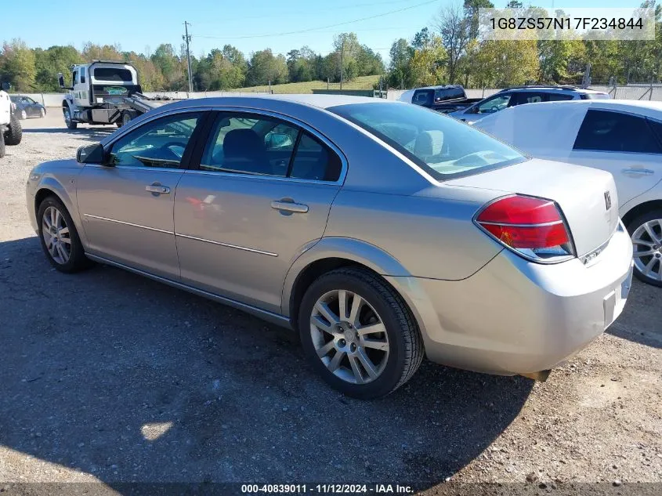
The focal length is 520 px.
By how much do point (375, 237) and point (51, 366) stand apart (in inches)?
88.9

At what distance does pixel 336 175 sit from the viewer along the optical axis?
9.62 feet

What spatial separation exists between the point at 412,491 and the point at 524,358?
0.80 metres

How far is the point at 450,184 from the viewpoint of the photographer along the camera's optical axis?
2641mm

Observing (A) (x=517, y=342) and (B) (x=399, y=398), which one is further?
(B) (x=399, y=398)

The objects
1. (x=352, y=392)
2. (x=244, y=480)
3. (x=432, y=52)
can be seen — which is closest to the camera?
(x=244, y=480)

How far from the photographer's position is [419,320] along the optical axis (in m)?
2.65

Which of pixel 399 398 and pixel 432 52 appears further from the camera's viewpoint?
pixel 432 52

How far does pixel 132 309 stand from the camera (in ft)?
13.7

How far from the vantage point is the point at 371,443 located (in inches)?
104

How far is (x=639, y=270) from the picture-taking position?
488 centimetres

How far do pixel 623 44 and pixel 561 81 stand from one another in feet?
21.7

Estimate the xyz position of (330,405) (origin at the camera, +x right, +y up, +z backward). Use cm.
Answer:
(0, -89, -295)

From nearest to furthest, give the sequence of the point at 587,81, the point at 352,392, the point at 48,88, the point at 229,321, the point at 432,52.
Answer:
the point at 352,392 → the point at 229,321 → the point at 587,81 → the point at 432,52 → the point at 48,88

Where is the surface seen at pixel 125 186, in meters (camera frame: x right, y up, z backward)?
(-1.57, 0.47, -4.00)

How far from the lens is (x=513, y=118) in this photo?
5.96 meters

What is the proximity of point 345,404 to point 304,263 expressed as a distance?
831 millimetres

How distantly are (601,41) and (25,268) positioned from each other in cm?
6653

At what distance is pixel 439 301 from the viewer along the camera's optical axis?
254cm

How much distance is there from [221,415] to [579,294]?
1926 millimetres

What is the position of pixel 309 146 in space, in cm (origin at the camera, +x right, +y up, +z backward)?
(-13, 60, -310)

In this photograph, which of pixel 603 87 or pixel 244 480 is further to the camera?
pixel 603 87

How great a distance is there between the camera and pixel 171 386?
311 cm
